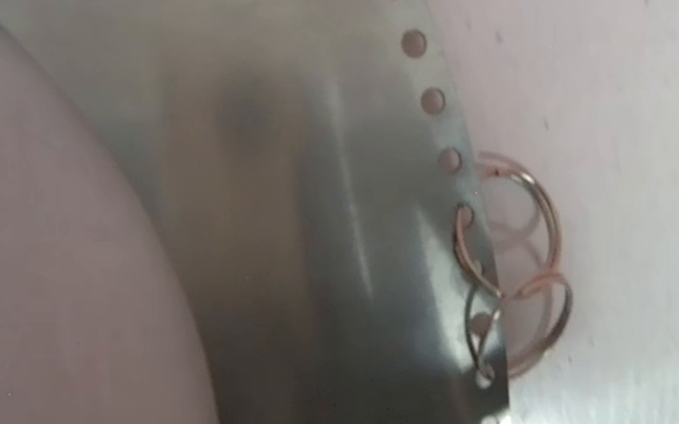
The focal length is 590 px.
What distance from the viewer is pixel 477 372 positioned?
11.3 cm

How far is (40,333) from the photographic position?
3.89 inches

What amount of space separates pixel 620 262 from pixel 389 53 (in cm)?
6.5

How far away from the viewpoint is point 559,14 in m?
0.11

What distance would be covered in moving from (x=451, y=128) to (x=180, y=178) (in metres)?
0.05

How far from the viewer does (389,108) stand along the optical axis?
0.10m

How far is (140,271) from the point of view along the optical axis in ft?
0.33

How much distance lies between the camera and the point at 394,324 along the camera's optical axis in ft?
0.36

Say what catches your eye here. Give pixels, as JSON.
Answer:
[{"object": "keyring", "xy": [463, 249]}]

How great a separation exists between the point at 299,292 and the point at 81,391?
34mm

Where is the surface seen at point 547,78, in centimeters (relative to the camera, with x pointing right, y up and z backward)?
(4.1, 2.4, -10.8)

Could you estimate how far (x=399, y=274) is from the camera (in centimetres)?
10.7

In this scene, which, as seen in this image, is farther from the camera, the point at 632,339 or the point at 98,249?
the point at 632,339

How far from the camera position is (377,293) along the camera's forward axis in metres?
0.11

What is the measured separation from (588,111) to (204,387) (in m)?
0.09

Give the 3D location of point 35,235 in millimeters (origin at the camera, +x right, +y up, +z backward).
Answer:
(-43, -3, -96)
